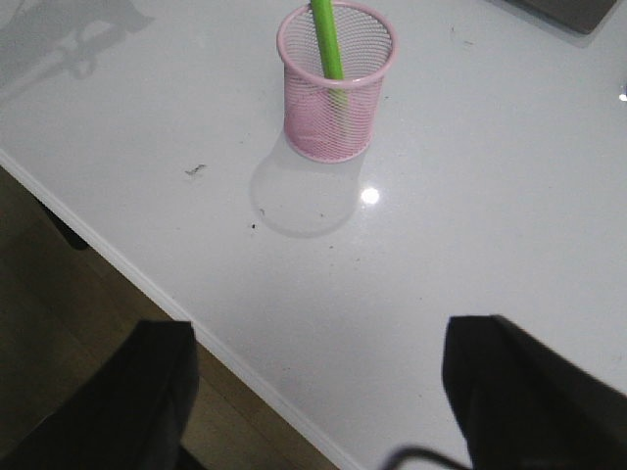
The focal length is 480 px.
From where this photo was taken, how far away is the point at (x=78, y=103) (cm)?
About 44.4 cm
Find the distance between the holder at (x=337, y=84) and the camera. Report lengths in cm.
About 33.6 cm
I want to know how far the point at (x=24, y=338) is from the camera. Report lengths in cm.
About 116.7 cm
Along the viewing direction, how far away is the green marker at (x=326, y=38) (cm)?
About 37.3 cm
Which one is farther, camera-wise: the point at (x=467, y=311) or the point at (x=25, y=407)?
The point at (x=25, y=407)
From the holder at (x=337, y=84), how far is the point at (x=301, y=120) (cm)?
About 6.1 cm
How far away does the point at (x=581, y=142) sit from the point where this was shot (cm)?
About 44.3 cm
